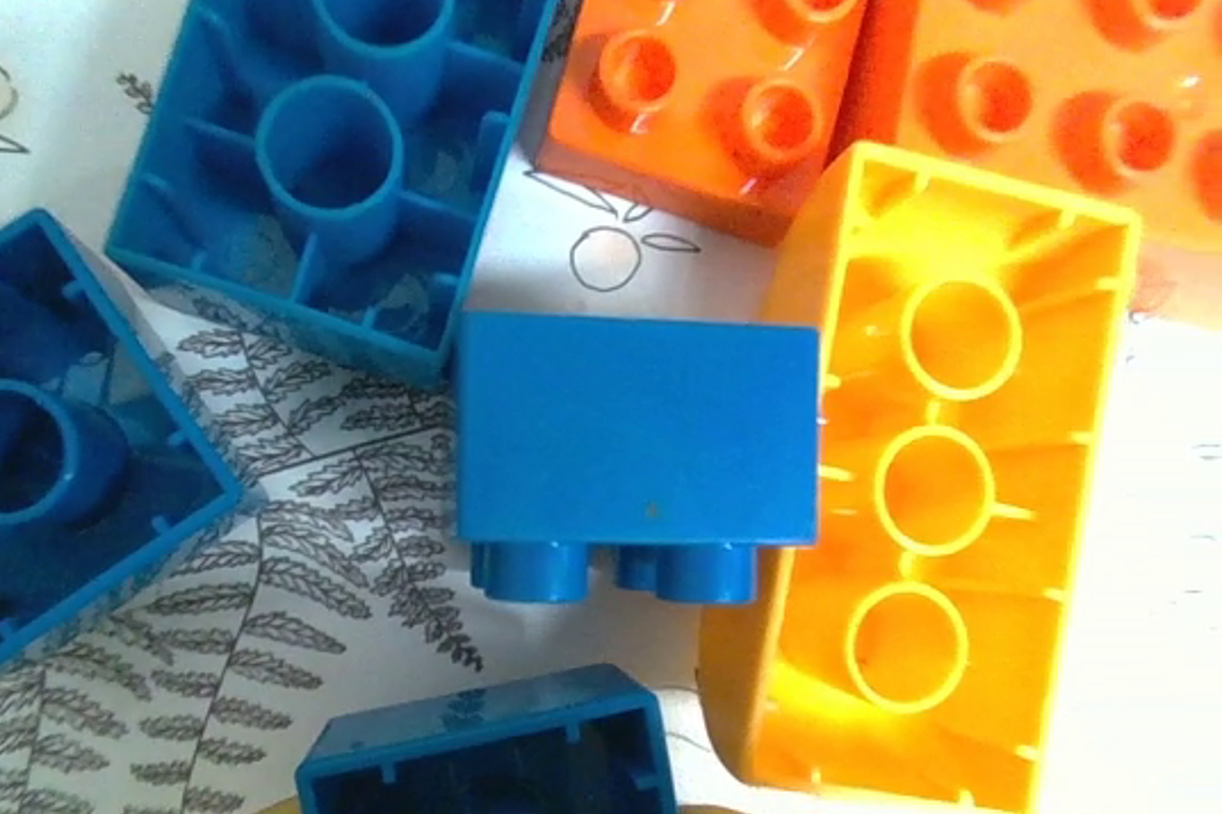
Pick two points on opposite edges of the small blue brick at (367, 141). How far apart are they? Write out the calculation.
Real size ≈ 3.1 cm
Edges: (166, 80), (495, 180)
Size in pixels = √((495 − 166)² + (180 − 80)²) = 344 px
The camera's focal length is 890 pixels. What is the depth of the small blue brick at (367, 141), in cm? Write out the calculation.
Distance = focal length × real size ÷ size in pixels = 890 × 3.1 ÷ 344 = 8.0 cm
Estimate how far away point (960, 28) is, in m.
0.09
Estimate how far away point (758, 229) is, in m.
0.10
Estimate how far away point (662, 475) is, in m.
0.07
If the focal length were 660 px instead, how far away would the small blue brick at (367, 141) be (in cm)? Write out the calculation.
Distance = focal length × real size ÷ size in pixels = 660 × 3.1 ÷ 344 = 5.9 cm
